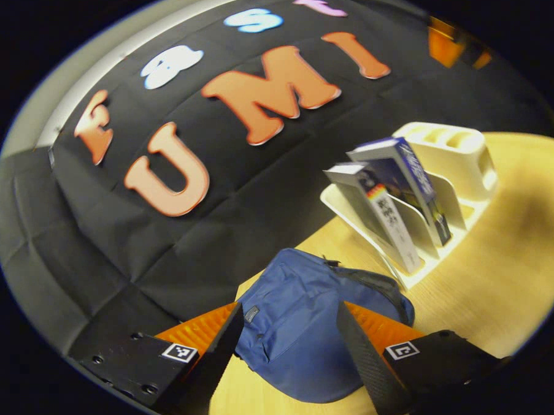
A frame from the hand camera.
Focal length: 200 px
what is distance of pixel (x=332, y=237) to the camera 25.9 inches
what is distance of pixel (x=331, y=137) to the camera 23.2 inches
what is distance of pixel (x=327, y=84) to the camera 19.9 inches
what is distance of pixel (x=392, y=338) to the camera 2.6 inches
what is distance of pixel (x=272, y=199) to the camera 26.6 inches
what is distance of pixel (x=278, y=78) to the camera 19.8 inches
Let me know the depth of pixel (x=345, y=167). 12.8 inches
